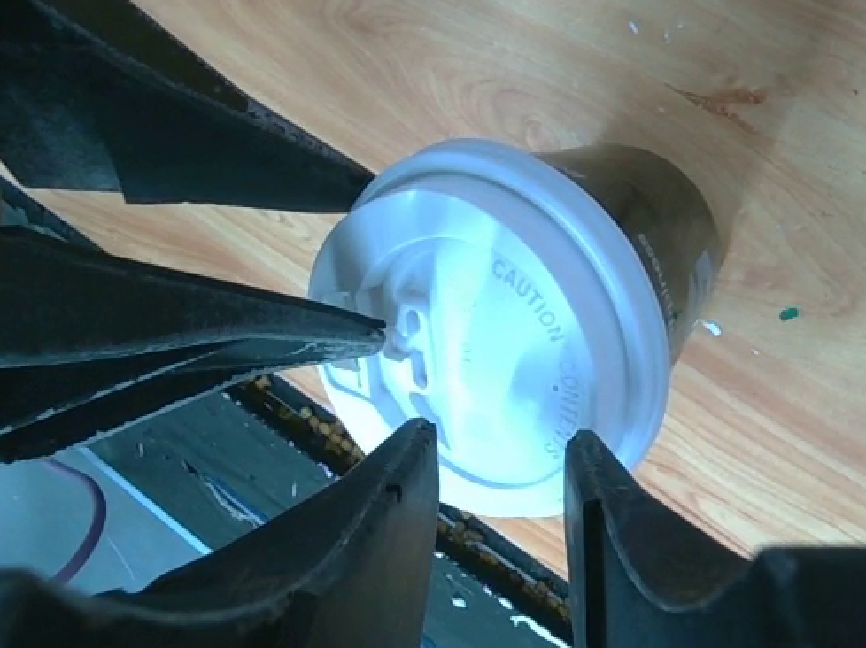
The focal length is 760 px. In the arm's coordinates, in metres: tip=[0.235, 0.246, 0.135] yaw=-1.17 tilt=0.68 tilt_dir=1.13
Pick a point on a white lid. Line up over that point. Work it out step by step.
White lid: at (477, 252)
Where the gripper would land: (530, 409)
Error right in the image: about -0.011 m
Error up in the image: about 0.033 m
Image right, in the arm's axes = (cos(yaw), sin(yaw)) = (cos(-1.17), sin(-1.17)) = (0.390, -0.921)
Image up, in the arm's axes = (-sin(yaw), cos(yaw)) = (0.921, 0.390)
Move = error right * image right + error up * image up = -0.011 * (0.390, -0.921) + 0.033 * (0.921, 0.390) = (0.026, 0.023) m
Goal = tip + move = (0.235, 0.246) + (0.026, 0.023) = (0.261, 0.269) m
Distance to move = sqrt(0.026^2 + 0.023^2) = 0.035 m
Lined up before moving (within 0.02 m)? 0.035 >= 0.02, so no
